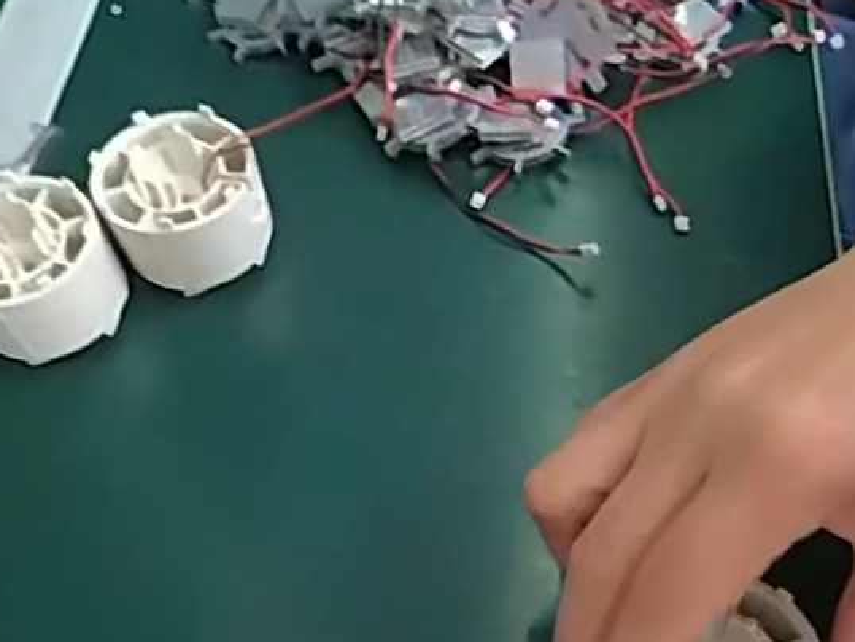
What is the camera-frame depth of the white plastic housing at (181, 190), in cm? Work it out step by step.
Edges: (182, 109), (184, 296)
Actual size across the view ≈ 6.3 cm
Size in pixels = √((184 - 182)² + (296 - 109)²) = 187 px
Focal length ≈ 1000 px
Depth = focal length · actual size / size in pixels = 1000 · 6.3 / 187 = 33.7 cm
